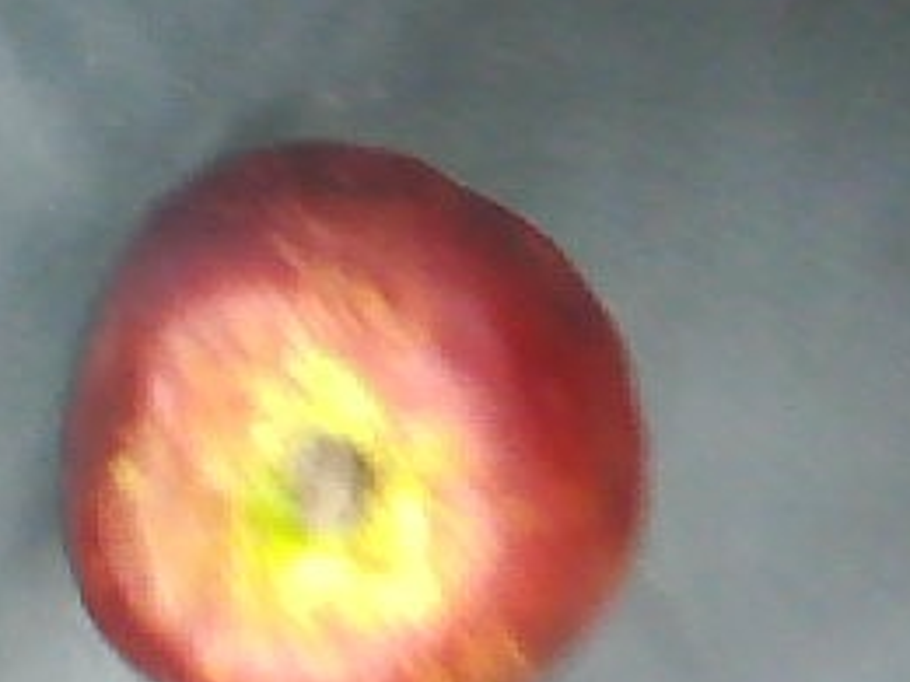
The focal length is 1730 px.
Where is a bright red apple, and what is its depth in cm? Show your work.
Location: (358, 428)
Opposite edges: (95, 316), (606, 600)
Apparent span = √((606 - 95)² + (600 - 316)²) = 585 px
Physical span ≈ 6.8 cm
Distance from the camera = focal length · physical span / apparent span = 1730 · 6.8 / 585 = 20.1 cm
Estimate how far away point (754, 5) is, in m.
0.248
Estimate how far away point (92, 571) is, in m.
0.196
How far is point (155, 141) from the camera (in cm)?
25.0
